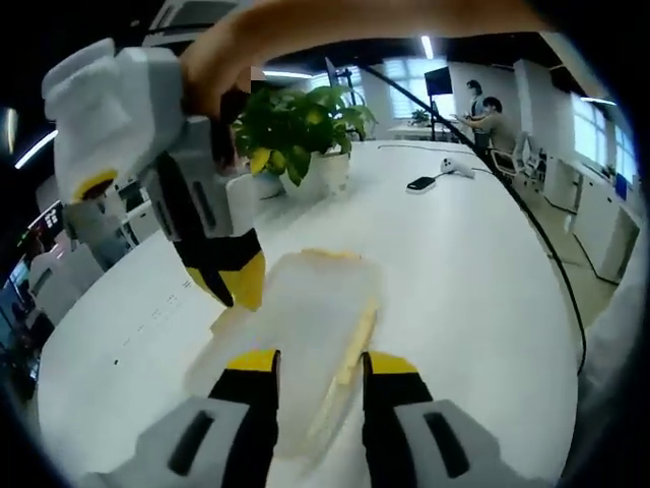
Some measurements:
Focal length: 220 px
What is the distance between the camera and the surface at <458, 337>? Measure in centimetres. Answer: Around 17.0cm
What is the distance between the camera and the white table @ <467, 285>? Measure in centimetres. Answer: Around 22.0cm
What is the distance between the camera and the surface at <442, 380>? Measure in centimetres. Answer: Around 14.0cm
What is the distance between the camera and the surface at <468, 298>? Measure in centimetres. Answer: Around 20.4cm
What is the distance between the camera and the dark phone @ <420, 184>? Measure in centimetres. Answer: Around 49.6cm
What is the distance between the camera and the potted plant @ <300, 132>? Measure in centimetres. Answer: Around 40.2cm
